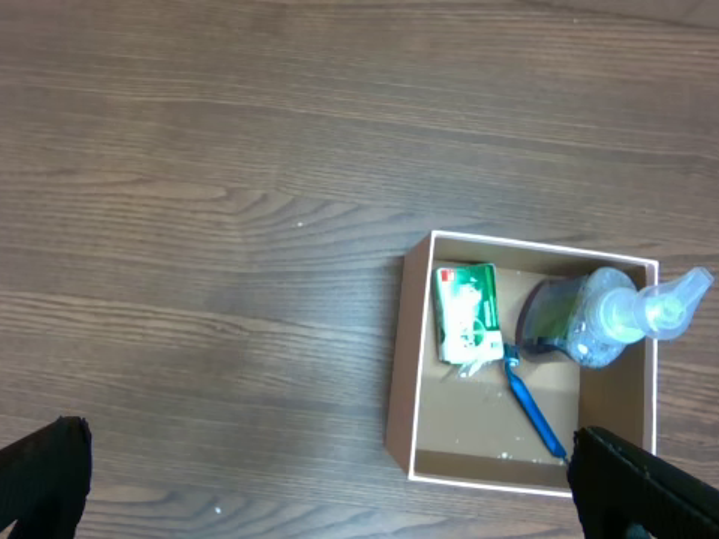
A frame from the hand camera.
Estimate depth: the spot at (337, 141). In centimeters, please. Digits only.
49
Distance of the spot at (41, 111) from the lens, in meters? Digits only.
0.46
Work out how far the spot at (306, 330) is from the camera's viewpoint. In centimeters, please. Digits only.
46
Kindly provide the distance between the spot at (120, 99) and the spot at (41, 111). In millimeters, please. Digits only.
77
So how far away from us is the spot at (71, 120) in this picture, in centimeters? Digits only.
46
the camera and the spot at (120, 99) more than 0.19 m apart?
Yes.
